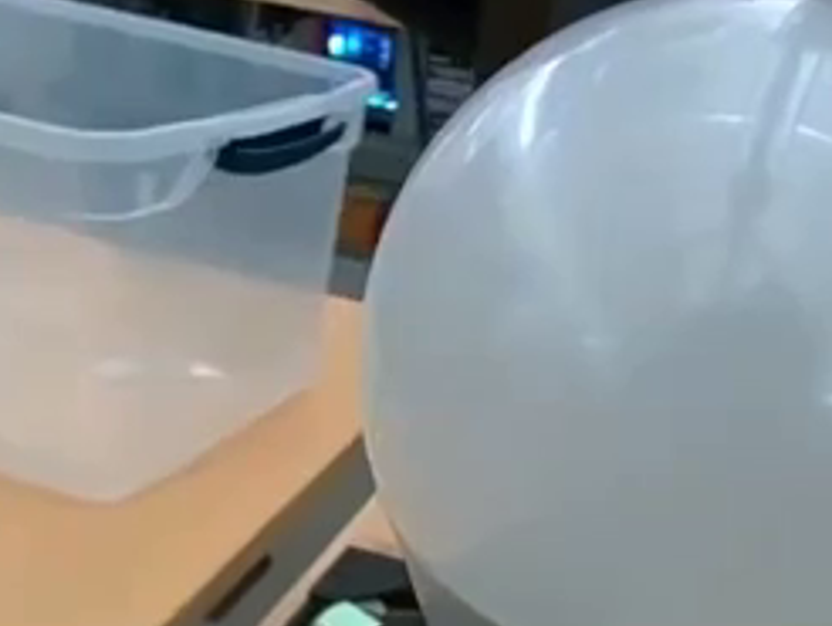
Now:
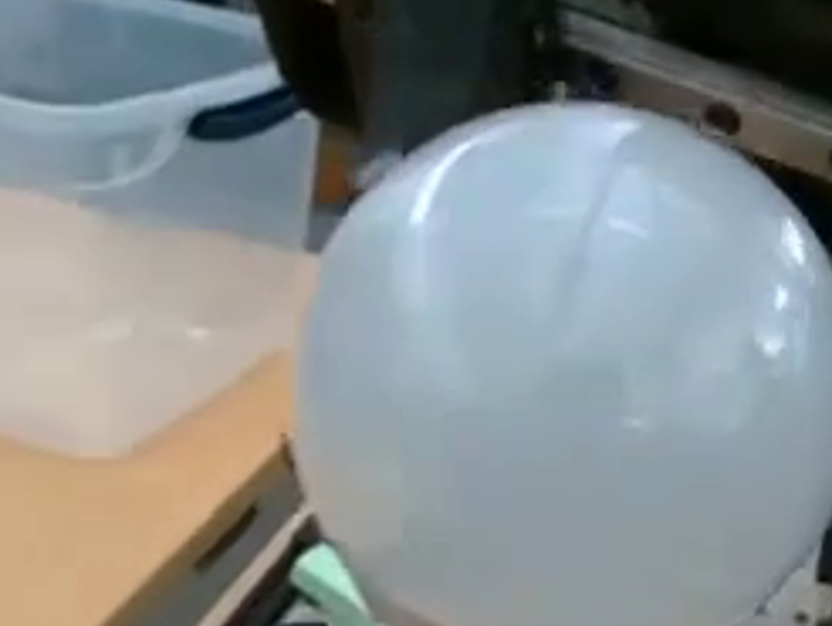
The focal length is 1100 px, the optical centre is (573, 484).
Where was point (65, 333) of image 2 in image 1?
[78, 370]
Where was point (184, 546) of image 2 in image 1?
[193, 599]
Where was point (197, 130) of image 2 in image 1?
[225, 161]
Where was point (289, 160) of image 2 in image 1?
[314, 199]
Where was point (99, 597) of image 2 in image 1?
out of view
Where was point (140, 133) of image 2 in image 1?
[166, 162]
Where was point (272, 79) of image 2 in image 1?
[306, 108]
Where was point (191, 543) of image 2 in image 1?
[201, 595]
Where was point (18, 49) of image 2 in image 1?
[39, 76]
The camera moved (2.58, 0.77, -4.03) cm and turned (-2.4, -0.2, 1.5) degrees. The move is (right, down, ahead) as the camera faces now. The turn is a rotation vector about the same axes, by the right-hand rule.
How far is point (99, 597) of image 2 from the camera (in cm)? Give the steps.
In image 1: out of view, so can't triangulate
Depth ≈ 67.8 cm
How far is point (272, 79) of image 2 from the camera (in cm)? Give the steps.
In image 1: (306, 108)
Lens distortion: small
Corrected for the turn = (306, 108) rotated by (2.4, 0.2, -1.5) degrees = (296, 63)
Disparity in x = 296 − 272 = 24 px
Pixels from centre = 296 − 573 = -277 px
Depth = (focal length × move right − pixels from centre × move ahead) ÷ disparity = (1100 × 2.58 − (-277) × (-4.03)) ÷ 24 = (2838 − 1116.31) ÷ 24 = 1721.69 ÷ 24 = 71.7 cm
